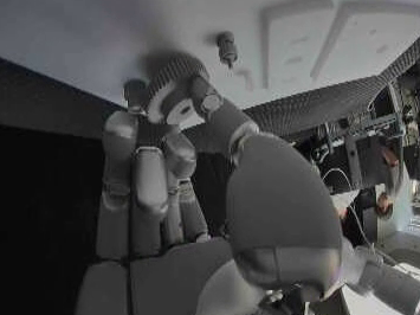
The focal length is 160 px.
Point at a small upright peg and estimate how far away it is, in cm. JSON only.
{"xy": [225, 46], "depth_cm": 10.4}
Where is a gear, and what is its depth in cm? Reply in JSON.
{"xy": [174, 88], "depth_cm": 12.3}
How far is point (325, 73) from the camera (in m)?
0.17
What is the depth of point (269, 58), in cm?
13.3
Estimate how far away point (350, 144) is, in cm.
90.8
